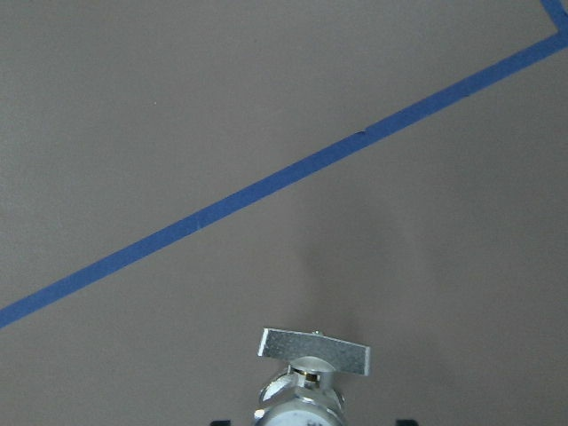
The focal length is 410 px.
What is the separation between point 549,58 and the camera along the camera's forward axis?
238mm

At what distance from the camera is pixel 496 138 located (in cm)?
23.6

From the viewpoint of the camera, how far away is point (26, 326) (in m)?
0.241

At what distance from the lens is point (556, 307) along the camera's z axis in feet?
0.740

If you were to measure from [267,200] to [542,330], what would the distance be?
0.168m

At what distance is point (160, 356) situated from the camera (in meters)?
0.235

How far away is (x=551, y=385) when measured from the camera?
0.729 feet

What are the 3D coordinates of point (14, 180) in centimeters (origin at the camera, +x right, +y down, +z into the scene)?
(-16.3, -2.1, 24.9)

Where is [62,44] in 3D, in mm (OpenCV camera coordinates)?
(-138, -106, 255)

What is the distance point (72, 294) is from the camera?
0.241 metres

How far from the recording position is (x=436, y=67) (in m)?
0.241

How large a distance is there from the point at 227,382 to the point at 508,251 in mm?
173

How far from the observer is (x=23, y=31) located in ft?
0.844

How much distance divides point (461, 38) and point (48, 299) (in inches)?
11.33

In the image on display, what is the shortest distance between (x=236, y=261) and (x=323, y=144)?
0.279 feet

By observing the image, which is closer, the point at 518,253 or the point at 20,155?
the point at 518,253

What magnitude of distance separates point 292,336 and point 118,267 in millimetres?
118

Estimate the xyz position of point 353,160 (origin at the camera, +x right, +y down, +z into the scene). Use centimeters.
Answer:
(4.0, -3.2, 23.9)

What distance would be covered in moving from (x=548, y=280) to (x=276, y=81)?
19.1 centimetres
